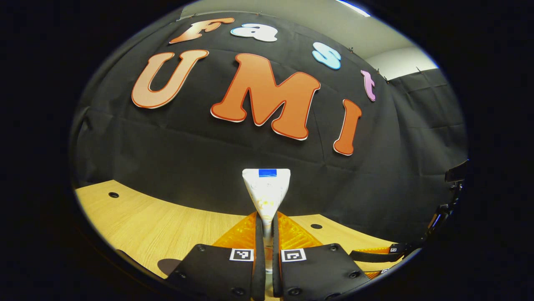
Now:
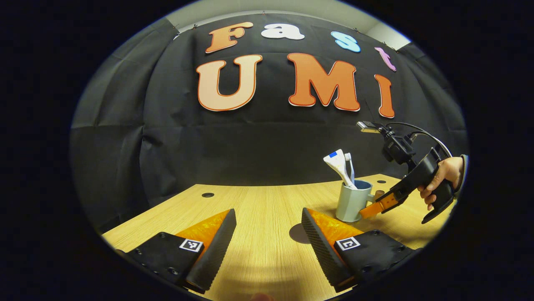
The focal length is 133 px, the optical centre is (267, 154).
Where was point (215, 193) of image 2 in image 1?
[120, 195]
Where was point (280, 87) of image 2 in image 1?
[210, 91]
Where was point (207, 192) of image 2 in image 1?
[115, 191]
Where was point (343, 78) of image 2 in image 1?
[296, 94]
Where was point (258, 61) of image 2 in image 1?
[200, 57]
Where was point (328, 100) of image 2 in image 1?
[264, 119]
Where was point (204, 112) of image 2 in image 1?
[131, 105]
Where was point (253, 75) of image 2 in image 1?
[186, 72]
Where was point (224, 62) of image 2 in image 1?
[173, 54]
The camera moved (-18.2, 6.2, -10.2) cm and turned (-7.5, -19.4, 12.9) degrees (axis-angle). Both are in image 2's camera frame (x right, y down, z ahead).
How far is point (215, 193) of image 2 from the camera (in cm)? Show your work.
Match in image 1: (120, 195)
Lens distortion: too large to triangulate
Depth ~ 53.0 cm
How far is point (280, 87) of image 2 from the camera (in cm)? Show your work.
Match in image 1: (210, 91)
Lens distortion: too large to triangulate
Depth ~ 51.0 cm
